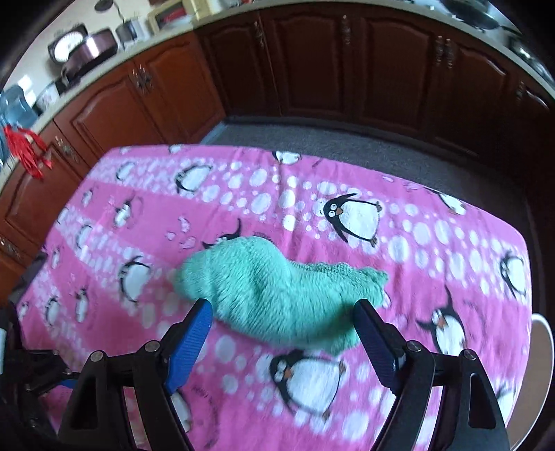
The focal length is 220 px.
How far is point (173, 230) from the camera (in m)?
0.203
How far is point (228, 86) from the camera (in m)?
0.962
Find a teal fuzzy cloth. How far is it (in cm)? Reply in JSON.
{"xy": [278, 301], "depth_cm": 11.3}
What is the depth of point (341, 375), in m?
0.121
